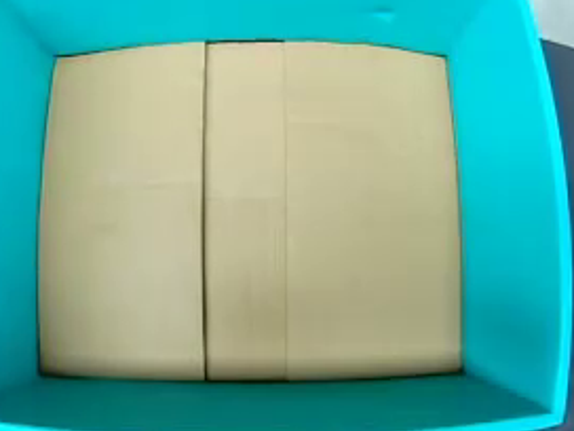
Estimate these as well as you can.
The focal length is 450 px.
the depth at pixel (9, 34)? That's 28 centimetres.
What margin of depth does pixel (410, 303) have over pixel (484, 9)? Close to 6 centimetres.
How far away from the viewer does pixel (250, 303) sit? About 33 centimetres from the camera.
For my depth test, please say which of pixel (562, 100) and pixel (509, 273) is the farther object. Pixel (562, 100) is further away.
How far off is pixel (539, 102) from whoever took this picture? I'd estimate 23 centimetres.
What is the distance between pixel (539, 102) and pixel (250, 303), measured point to point? Around 25 centimetres.
